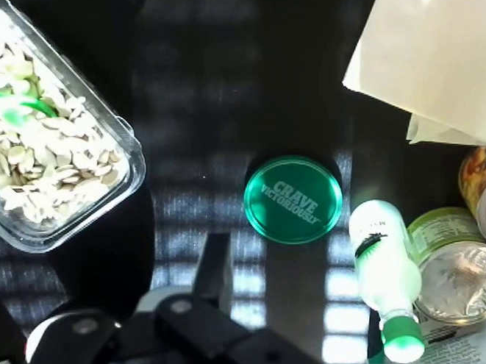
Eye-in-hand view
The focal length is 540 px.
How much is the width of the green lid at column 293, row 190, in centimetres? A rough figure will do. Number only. 9
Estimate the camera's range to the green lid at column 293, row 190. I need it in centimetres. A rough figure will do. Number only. 47
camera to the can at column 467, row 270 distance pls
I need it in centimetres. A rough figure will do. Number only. 44
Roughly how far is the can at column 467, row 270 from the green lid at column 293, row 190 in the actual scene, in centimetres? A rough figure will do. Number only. 16
